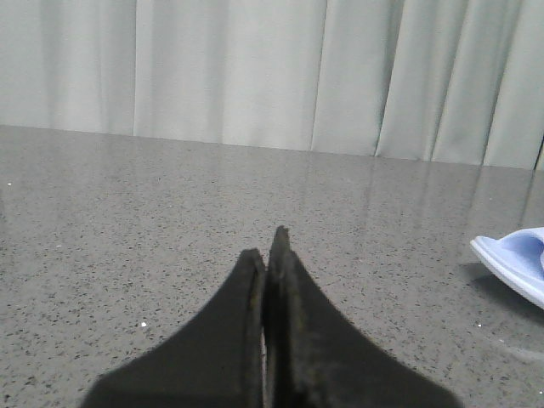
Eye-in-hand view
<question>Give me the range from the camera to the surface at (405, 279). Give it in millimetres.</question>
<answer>Around 341 millimetres.</answer>
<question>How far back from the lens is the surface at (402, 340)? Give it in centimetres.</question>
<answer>Around 27 centimetres.</answer>
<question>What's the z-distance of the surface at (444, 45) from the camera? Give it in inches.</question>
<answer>Around 27 inches.</answer>
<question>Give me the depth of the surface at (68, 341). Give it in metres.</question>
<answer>Around 0.24 metres.</answer>
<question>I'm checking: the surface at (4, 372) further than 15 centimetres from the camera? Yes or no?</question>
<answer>Yes.</answer>
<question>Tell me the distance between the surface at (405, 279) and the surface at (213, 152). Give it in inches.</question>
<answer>Around 17 inches.</answer>
